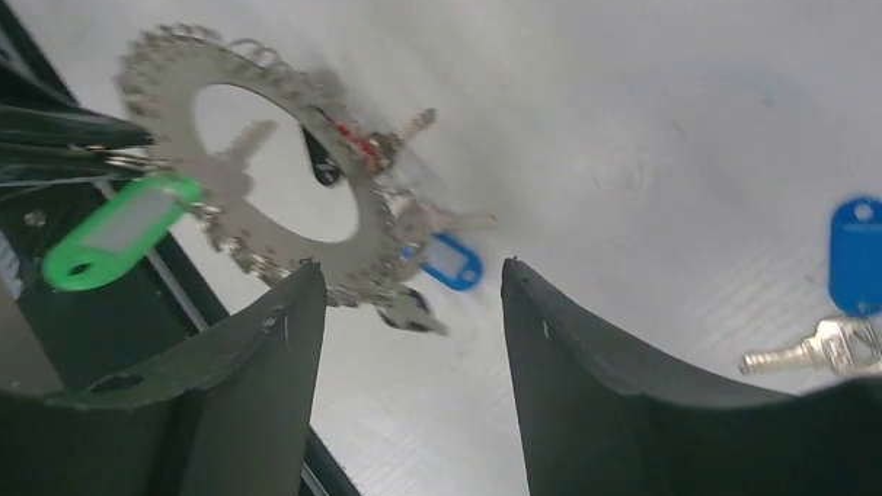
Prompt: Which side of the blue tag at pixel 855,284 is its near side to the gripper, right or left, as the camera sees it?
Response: left

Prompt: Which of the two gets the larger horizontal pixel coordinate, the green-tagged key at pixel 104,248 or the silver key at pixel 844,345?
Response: the silver key

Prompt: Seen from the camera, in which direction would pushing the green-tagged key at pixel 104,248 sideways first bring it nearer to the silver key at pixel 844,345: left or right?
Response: right

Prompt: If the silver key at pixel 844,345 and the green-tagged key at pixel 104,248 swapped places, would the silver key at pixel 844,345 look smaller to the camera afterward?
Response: no

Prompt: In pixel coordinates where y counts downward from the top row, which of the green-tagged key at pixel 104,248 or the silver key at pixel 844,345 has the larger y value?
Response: the silver key

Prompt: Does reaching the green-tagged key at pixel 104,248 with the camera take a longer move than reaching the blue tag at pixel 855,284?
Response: no

